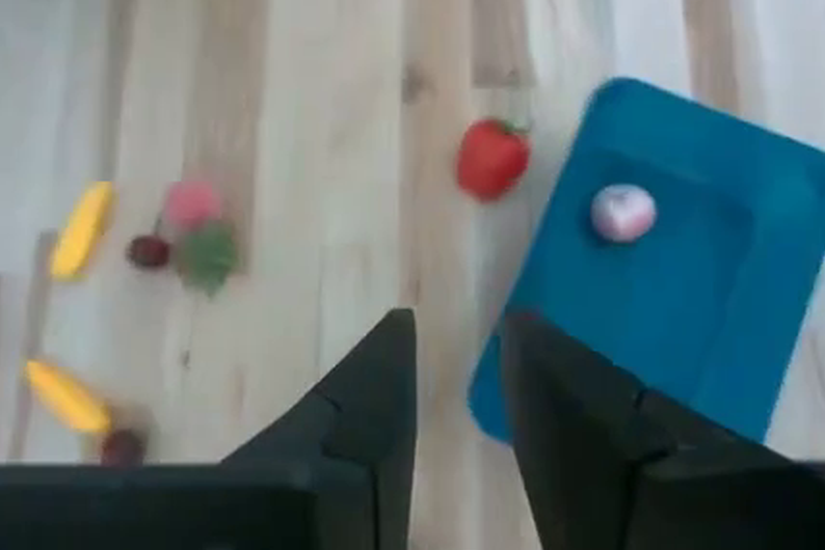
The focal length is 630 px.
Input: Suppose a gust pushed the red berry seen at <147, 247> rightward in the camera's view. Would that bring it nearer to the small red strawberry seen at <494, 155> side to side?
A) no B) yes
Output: B
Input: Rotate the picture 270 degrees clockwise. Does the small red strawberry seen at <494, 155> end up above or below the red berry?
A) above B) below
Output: A
